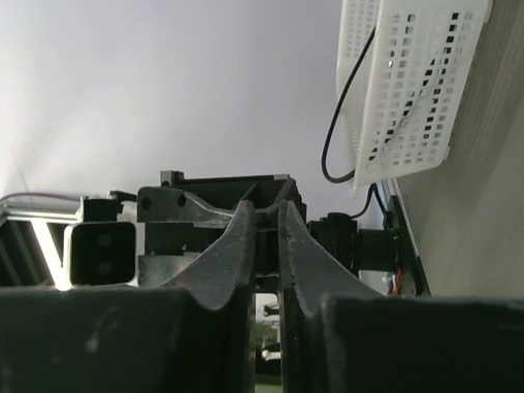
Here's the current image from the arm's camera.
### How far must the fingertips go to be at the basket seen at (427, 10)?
Estimated at 271 mm.

